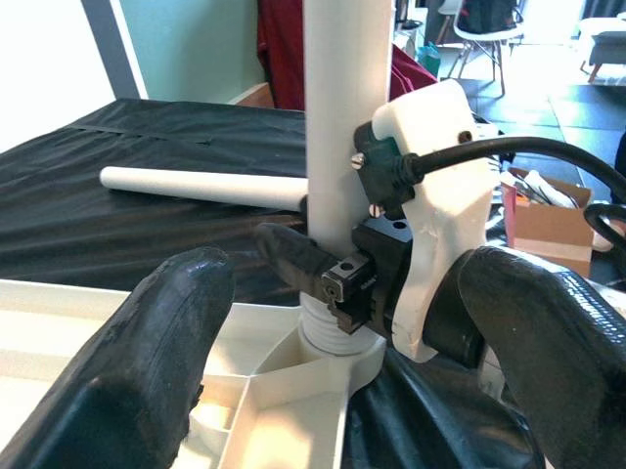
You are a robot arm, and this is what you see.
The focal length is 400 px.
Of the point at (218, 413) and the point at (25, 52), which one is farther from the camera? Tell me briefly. The point at (25, 52), by depth.
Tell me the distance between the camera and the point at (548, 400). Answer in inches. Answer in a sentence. It's about 2.8 inches away.
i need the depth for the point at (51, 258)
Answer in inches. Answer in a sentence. It's 14.5 inches away.
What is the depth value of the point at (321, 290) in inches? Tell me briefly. About 8.0 inches.
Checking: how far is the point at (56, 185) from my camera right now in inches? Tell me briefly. Approximately 19.2 inches.
